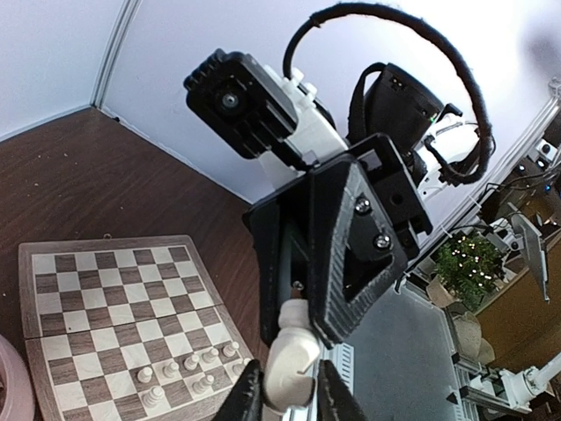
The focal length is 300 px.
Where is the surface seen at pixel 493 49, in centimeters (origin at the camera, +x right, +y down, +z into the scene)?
(49.0, -37.9, 49.6)

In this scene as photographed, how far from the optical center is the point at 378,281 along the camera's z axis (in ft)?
0.400

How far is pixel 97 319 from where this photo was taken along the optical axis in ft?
0.993

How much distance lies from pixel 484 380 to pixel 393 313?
1.327 ft

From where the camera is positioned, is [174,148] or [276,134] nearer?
[276,134]

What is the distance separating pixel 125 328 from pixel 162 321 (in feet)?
0.174

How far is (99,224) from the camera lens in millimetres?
437

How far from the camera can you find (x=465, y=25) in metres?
0.490

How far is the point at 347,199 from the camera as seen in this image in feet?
0.401

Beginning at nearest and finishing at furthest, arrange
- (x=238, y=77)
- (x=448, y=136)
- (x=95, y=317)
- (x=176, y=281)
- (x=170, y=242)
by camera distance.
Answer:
1. (x=238, y=77)
2. (x=95, y=317)
3. (x=448, y=136)
4. (x=176, y=281)
5. (x=170, y=242)

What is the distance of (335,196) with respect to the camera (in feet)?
0.404

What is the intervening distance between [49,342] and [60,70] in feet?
1.952

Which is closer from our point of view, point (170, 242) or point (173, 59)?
point (170, 242)

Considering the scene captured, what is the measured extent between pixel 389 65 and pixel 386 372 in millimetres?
560

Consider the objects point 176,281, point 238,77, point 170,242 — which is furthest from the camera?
point 170,242

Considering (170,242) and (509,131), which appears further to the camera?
(509,131)

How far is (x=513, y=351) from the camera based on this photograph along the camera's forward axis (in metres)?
1.826

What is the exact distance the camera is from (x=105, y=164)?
547mm

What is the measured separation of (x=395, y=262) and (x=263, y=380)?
88 millimetres

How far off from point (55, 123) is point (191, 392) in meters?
0.645

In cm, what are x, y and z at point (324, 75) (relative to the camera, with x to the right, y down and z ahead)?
(9.6, -30.1, 60.9)

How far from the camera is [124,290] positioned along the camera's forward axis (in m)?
0.356

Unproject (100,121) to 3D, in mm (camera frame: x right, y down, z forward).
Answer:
(-459, -228, 642)
